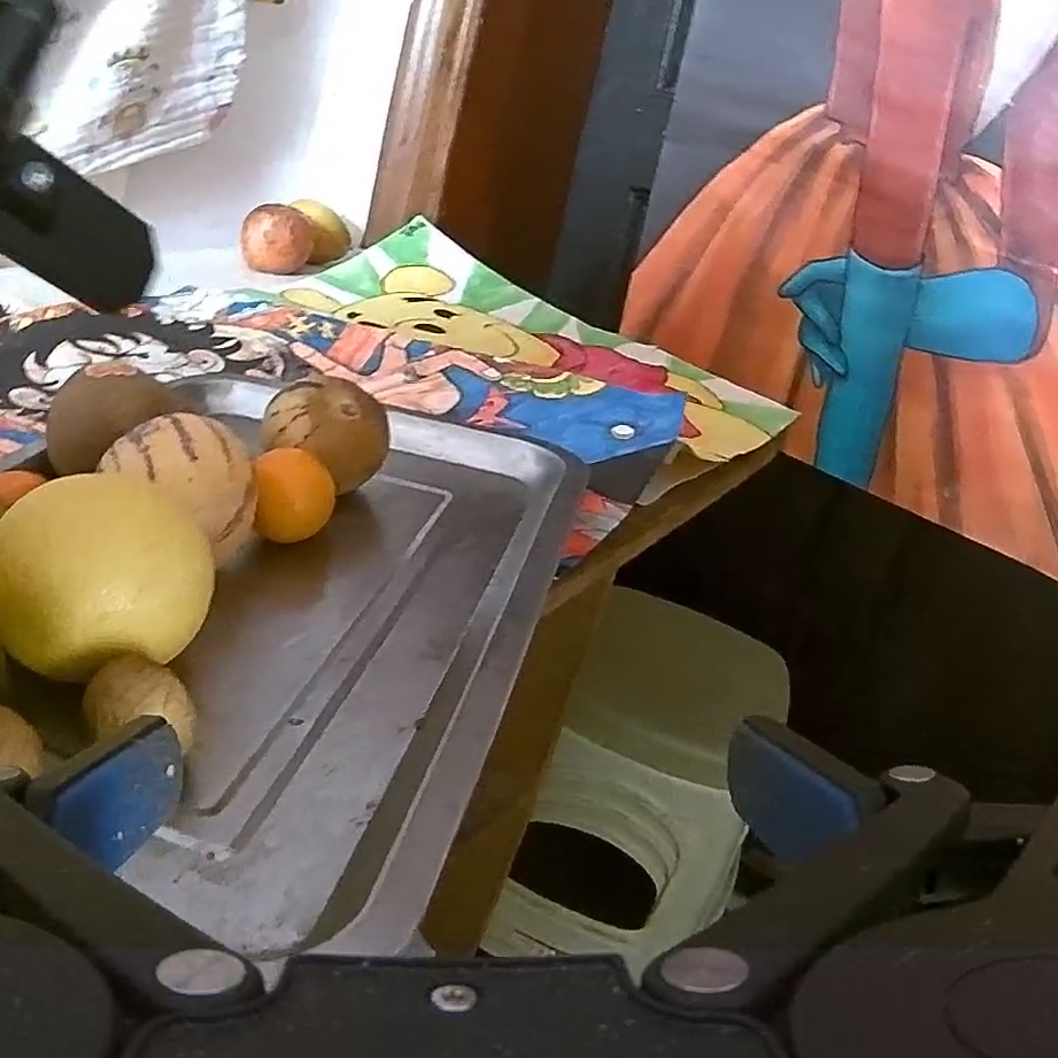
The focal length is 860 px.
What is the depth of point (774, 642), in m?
0.864
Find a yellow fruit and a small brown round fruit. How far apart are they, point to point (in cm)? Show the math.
Yellow fruit: pixel (97, 568), depth ≈ 18.7 cm
Small brown round fruit: pixel (339, 423), depth ≈ 31.3 cm
Difference in the image plane ≈ 6.2 cm
Depth difference = 31.3 - 18.7 = 12.6 cm
Distance = √(difference in the image plane² + depth difference²) = √(6.2² + 12.6²) = 14.0 cm
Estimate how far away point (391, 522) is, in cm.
31.7
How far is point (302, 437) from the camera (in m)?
0.308
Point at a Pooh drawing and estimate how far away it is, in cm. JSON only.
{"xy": [409, 303], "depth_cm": 65.2}
